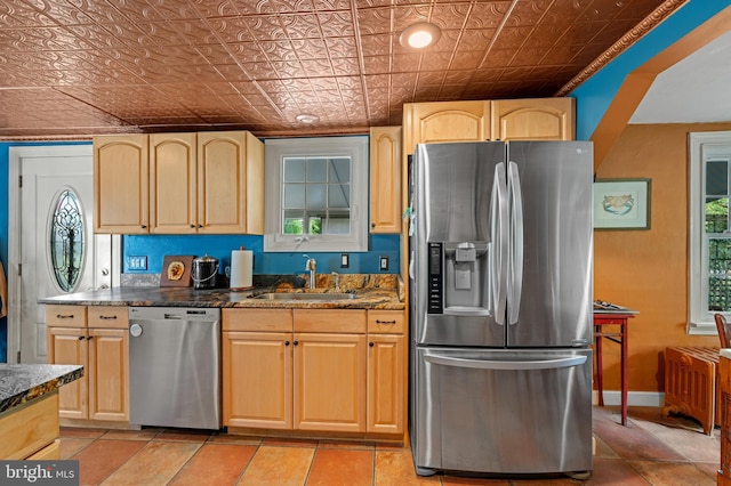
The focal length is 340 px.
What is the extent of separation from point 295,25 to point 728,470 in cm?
273

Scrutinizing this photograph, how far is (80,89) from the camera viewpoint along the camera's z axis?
2.17 meters

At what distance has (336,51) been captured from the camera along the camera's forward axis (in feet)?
5.75

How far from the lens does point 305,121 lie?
2727mm

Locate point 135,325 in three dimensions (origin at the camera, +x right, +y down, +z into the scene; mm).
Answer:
(-1517, 546, 2273)

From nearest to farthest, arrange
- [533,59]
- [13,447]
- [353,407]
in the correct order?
[13,447]
[533,59]
[353,407]

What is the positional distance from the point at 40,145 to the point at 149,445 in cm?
279

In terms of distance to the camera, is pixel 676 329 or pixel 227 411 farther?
pixel 676 329

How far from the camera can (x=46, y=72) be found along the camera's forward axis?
1958mm

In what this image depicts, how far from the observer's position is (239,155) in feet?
8.70

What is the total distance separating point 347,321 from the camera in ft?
7.18

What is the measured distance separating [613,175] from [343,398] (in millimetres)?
2715

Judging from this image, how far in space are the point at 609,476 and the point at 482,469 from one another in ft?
2.42

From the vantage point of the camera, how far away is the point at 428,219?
1890mm

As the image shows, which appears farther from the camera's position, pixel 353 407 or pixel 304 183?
pixel 304 183

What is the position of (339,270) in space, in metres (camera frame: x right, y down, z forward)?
(-0.22, 0.24, 2.94)

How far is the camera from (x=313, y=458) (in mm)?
2092

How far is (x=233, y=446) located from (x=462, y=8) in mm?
2711

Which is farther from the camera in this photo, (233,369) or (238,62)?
(233,369)

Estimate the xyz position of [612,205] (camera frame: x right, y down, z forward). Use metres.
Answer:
(1.99, -0.30, 2.78)

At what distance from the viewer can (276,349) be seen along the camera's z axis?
7.30ft

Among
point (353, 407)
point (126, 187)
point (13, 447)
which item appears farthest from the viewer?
point (126, 187)

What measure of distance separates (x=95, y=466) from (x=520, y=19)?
3.25m
